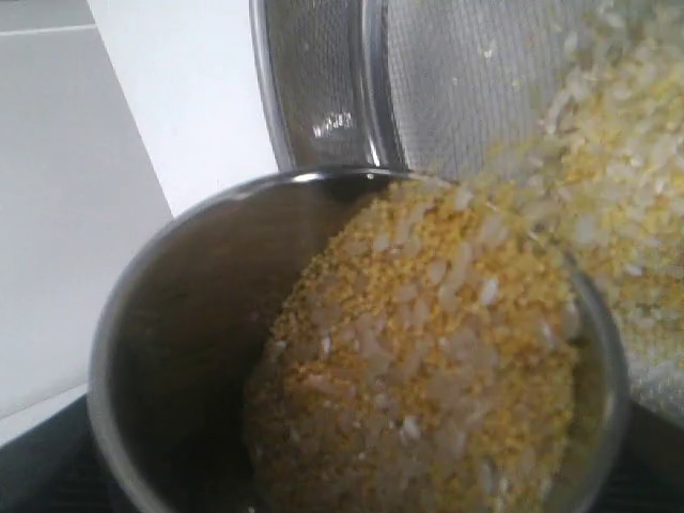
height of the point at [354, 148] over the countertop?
0.8in
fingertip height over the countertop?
3.1in
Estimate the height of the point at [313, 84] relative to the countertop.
1.3in
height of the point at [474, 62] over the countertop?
0.0in
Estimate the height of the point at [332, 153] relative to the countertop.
1.2in
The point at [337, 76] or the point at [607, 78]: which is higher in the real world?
the point at [337, 76]
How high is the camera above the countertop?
5.3in
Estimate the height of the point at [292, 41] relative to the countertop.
1.6in
